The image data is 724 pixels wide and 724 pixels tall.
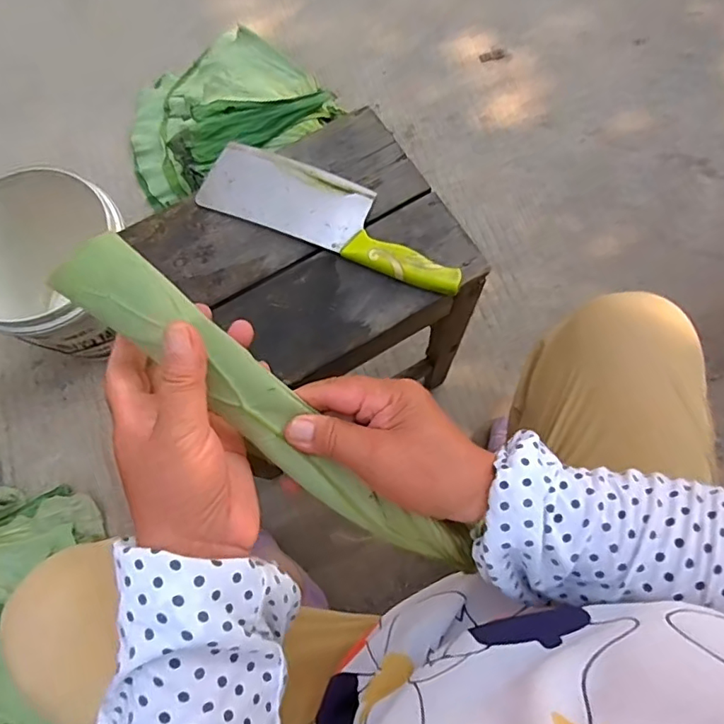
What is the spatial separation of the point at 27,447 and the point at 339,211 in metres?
0.827

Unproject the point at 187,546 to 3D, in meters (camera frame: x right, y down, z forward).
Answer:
(-0.088, 0.093, 0.269)

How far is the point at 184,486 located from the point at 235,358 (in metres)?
0.077

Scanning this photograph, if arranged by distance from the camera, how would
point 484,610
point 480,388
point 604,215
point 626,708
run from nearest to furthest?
1. point 626,708
2. point 484,610
3. point 480,388
4. point 604,215

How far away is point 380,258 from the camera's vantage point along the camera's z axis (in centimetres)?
52.5

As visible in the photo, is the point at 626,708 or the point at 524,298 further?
the point at 524,298

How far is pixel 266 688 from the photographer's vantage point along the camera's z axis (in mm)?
293

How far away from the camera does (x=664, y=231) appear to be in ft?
3.599

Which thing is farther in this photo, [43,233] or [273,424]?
[43,233]

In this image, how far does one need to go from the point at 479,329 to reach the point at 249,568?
0.815m

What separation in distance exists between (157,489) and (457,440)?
173 mm

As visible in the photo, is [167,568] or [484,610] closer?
[167,568]

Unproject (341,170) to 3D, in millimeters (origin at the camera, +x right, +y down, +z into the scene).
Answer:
(-22, -209, 581)

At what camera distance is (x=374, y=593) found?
832mm

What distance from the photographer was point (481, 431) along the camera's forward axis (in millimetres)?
943

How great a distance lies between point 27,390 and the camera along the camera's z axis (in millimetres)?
1038

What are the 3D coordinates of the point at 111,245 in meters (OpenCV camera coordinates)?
(-0.131, -0.061, 0.279)

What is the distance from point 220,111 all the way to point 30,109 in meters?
0.482

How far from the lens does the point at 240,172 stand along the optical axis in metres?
0.584

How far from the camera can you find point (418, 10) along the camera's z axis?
4.461ft

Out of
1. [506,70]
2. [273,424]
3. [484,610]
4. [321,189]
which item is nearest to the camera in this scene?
[273,424]

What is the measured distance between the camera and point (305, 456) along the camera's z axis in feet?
1.128

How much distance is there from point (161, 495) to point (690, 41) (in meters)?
1.621
